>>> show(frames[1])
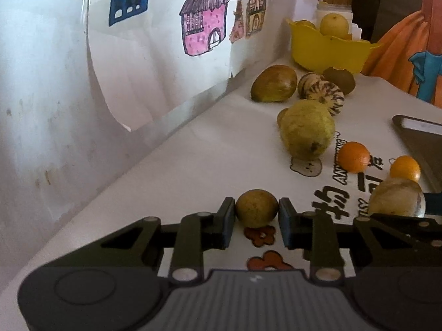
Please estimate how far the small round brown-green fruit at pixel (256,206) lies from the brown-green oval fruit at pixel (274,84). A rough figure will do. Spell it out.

twenty-one centimetres

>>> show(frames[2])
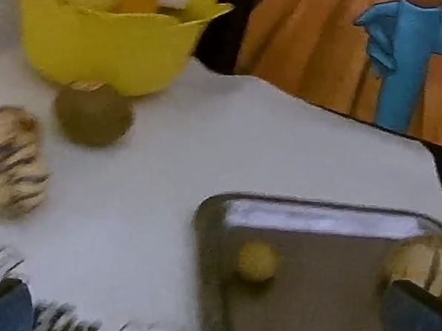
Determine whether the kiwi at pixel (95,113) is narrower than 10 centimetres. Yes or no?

yes

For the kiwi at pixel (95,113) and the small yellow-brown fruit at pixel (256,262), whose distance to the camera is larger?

the kiwi

